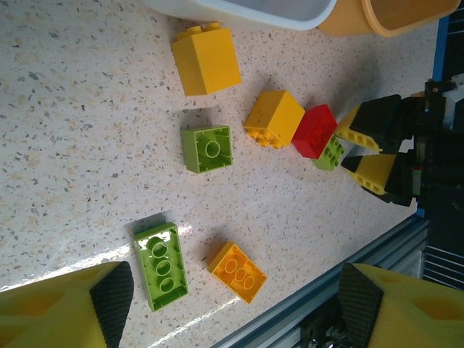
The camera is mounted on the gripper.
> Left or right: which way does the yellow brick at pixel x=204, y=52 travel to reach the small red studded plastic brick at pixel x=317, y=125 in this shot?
right
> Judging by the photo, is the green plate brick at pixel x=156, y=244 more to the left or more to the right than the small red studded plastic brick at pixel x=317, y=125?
left
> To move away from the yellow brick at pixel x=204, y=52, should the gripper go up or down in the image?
down
